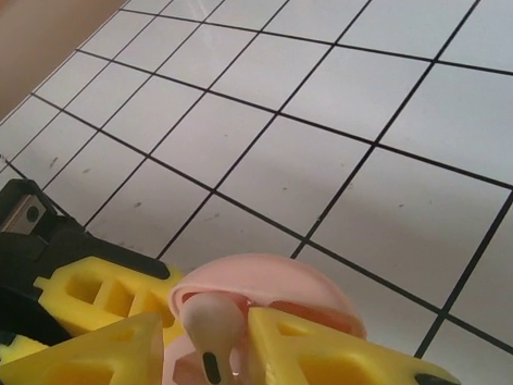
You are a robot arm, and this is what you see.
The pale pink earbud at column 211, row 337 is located 3 millimeters from the end effector's fingertips.
